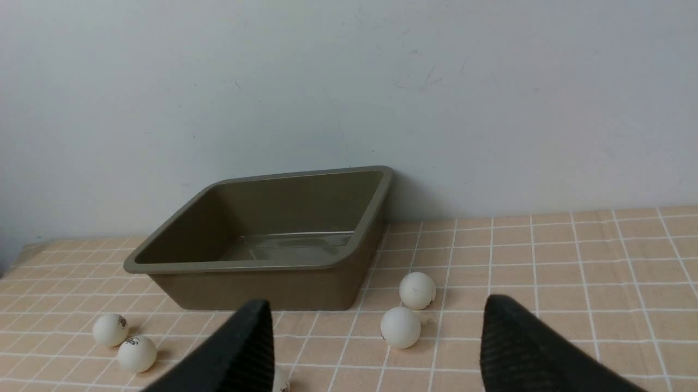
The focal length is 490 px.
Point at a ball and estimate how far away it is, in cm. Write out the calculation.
Position in the image: (401, 327)
Edge pixels: (400, 307), (400, 348)
Apparent size = 348 - 307 = 41 px
True size ≈ 3.9 cm
Depth = focal length · true size / apparent size = 490 · 3.9 / 41 = 46.6 cm
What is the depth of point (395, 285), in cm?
58.1
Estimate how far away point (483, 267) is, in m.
0.574
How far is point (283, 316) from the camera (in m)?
0.580
